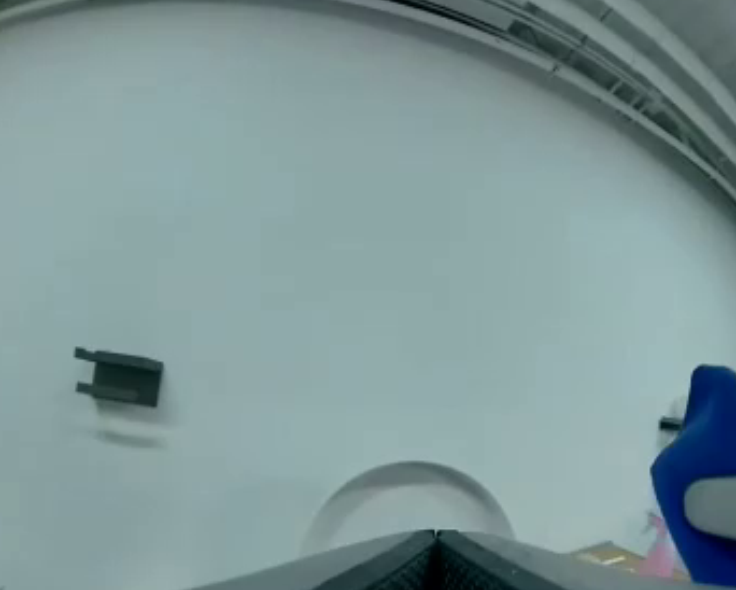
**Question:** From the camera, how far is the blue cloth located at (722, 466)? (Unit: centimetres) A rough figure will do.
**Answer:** Roughly 8 centimetres.

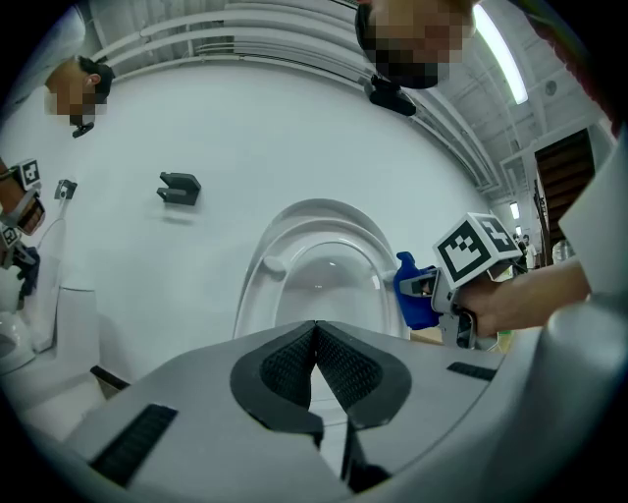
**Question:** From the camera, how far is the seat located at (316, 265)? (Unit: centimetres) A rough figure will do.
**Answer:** Roughly 36 centimetres.

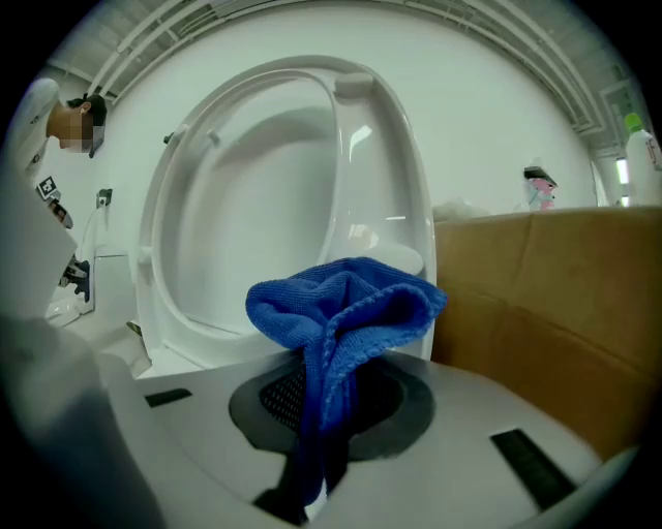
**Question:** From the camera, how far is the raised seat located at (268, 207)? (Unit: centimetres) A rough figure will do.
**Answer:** Roughly 20 centimetres.

